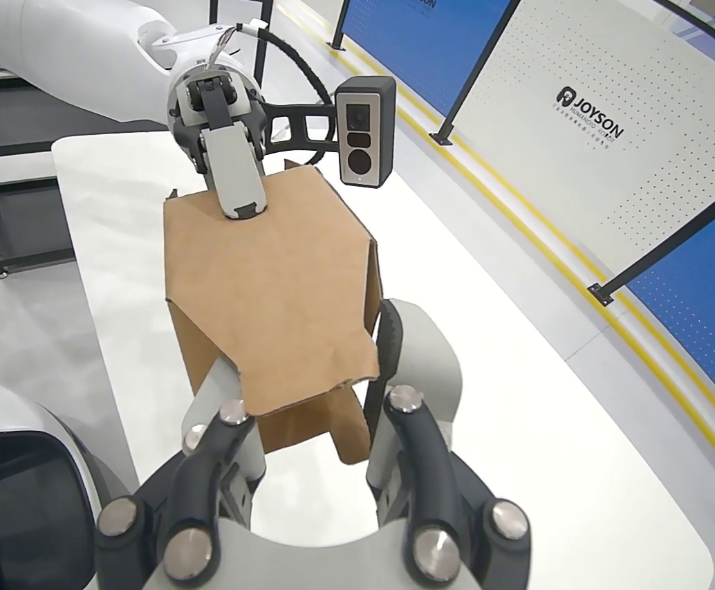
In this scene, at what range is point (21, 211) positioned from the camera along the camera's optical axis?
35.13 inches

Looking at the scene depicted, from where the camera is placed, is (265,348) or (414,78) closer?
(265,348)

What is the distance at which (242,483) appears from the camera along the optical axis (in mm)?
79

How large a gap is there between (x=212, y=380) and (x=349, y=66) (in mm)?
3179

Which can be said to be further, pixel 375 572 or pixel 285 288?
pixel 285 288

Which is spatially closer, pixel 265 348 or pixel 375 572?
pixel 375 572

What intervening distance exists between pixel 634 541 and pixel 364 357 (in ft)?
1.758

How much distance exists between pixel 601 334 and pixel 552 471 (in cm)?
169.7

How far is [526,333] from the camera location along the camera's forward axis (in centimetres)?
56.4

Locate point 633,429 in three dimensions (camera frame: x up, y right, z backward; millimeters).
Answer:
(-582, 1180, -1472)

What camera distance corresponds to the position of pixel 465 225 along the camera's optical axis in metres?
1.924

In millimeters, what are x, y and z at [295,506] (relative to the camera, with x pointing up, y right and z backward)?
(-197, -59, -293)

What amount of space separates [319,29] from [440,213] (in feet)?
7.273

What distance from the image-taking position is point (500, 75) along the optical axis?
80.95 inches

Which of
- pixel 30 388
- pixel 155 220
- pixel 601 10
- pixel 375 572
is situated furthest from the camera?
pixel 601 10

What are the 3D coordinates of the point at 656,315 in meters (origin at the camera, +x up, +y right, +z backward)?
(-0.115, 1.573, -1.850)

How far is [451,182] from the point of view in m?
2.164

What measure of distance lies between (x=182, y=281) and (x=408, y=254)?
0.469 m

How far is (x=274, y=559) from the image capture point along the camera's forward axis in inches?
2.17

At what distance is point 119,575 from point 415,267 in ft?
1.742

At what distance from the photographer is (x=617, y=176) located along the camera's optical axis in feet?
5.916

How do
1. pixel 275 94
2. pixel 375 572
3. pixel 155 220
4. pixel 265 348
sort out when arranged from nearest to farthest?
pixel 375 572
pixel 265 348
pixel 155 220
pixel 275 94

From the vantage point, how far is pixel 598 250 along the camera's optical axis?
1.975 meters
